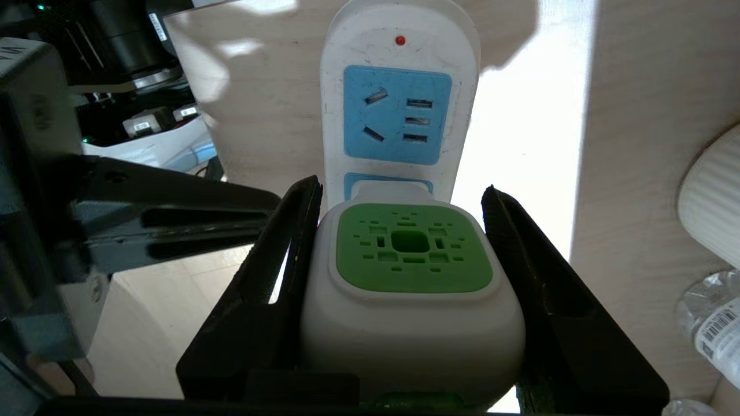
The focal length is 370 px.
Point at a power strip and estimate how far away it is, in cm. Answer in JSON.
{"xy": [373, 73], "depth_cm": 11.5}
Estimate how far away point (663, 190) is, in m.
0.229
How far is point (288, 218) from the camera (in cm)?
10.2
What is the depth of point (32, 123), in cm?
11.2
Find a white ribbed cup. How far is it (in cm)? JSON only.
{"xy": [710, 188], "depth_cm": 20.9}
